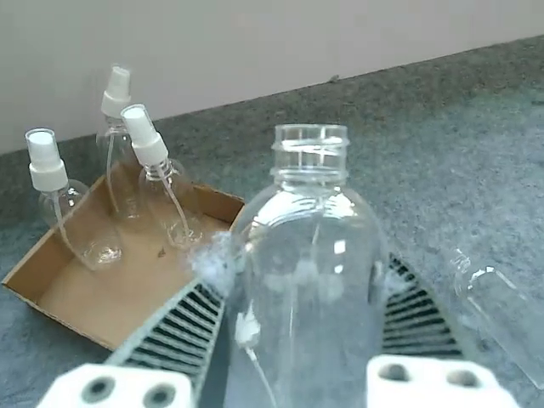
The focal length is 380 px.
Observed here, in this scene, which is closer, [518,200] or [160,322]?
[160,322]

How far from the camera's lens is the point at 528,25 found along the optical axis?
54.2 cm

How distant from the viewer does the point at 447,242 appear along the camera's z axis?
0.359m

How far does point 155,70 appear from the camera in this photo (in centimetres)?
44.3

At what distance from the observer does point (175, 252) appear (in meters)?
0.367

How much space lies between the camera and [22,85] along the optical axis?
1.361 feet

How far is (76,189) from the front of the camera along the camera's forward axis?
30.4 cm

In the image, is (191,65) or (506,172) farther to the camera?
(191,65)

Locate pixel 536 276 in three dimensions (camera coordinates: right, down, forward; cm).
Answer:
(23.0, 6.4, 33.4)

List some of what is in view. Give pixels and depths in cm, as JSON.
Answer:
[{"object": "box", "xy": [77, 297], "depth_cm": 34.3}, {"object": "slim bottle", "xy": [501, 307], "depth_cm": 31.9}]

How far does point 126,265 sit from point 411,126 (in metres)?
0.353

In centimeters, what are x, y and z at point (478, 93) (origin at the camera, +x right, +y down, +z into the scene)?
(26.1, -14.0, 48.7)

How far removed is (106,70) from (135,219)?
174mm

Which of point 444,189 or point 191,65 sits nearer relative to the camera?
point 444,189

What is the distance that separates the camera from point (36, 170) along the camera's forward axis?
0.889ft

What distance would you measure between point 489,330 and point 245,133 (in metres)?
0.321

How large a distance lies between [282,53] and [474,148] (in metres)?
0.249

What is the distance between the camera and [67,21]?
0.380 metres
